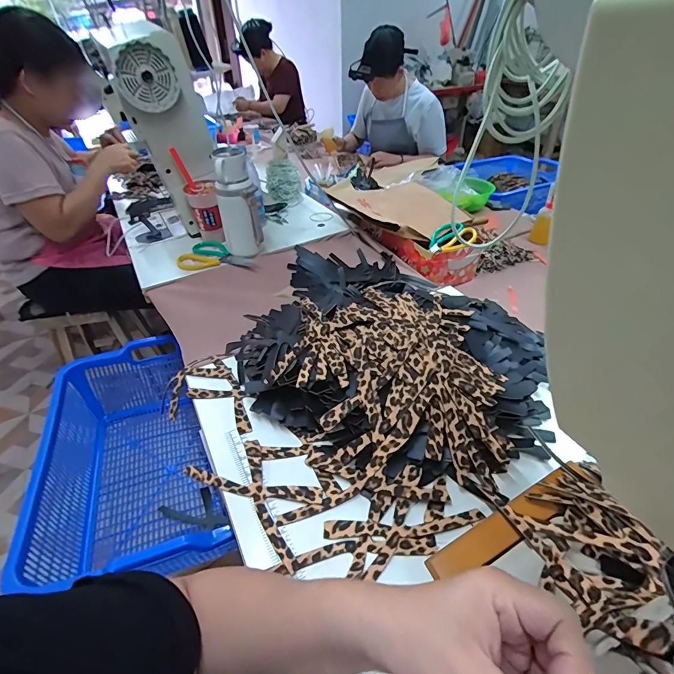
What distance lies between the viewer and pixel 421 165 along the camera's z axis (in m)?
1.629

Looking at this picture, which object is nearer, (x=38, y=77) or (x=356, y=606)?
(x=356, y=606)

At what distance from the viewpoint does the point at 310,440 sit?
1.653 feet

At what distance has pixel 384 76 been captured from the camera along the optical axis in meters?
1.629

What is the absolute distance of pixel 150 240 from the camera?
1.012 metres

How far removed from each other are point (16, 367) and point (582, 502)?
7.189ft

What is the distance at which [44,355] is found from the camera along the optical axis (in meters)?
1.847

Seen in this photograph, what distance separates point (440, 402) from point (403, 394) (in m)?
0.044

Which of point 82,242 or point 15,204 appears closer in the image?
point 15,204

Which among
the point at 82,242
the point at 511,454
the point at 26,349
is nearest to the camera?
the point at 511,454

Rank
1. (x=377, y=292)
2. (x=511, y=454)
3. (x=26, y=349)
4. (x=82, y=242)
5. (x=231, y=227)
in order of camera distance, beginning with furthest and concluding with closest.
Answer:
(x=26, y=349) → (x=82, y=242) → (x=231, y=227) → (x=377, y=292) → (x=511, y=454)

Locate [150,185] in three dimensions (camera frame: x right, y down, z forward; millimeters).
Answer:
(-639, -519, 1343)

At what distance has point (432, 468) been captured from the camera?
0.461m

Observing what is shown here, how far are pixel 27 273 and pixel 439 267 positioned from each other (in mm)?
1134

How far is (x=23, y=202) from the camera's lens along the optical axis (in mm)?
961

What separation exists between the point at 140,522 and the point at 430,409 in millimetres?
634

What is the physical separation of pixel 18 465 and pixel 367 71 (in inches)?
77.54

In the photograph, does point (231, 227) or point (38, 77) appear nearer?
point (231, 227)

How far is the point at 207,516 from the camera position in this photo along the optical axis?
2.523ft

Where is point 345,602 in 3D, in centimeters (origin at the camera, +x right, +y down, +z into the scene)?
(0.5, 16.5, 24.4)

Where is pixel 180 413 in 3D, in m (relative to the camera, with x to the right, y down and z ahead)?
(-0.383, 0.187, 0.960)

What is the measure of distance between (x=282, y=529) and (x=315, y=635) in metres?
0.175

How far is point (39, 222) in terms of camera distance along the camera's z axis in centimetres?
101.5
